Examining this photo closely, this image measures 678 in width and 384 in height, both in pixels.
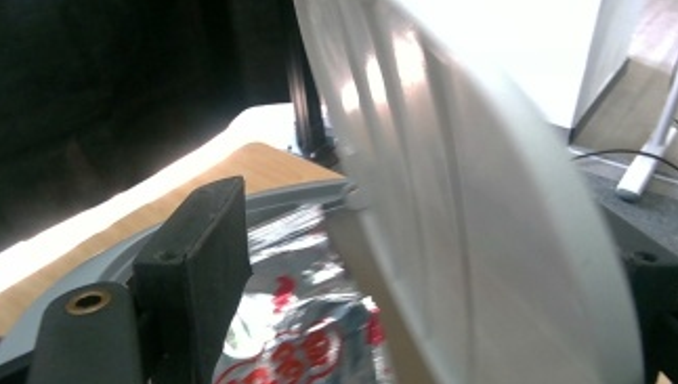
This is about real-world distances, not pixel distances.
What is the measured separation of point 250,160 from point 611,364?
0.676 metres

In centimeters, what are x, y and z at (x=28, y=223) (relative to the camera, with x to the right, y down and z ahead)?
(-88.3, 8.9, 129.5)

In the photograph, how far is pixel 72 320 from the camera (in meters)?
0.061

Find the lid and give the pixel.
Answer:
[464, 192]

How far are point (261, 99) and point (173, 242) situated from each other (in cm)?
172.1

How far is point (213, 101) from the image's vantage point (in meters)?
1.609

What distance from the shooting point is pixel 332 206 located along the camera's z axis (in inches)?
9.02

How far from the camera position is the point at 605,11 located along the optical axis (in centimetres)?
149.9

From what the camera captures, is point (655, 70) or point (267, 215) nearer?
point (267, 215)

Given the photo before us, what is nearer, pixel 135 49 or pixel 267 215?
pixel 267 215

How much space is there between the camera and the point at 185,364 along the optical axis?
0.072 meters

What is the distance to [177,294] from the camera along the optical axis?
6.9 cm

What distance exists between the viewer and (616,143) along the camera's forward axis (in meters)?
1.701

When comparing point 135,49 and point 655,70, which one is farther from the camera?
point 655,70

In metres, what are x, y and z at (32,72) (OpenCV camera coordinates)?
(-0.786, -0.307, 1.159)

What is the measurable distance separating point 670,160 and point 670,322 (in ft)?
6.274

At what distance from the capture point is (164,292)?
0.226 feet

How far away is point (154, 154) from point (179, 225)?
60.94 inches
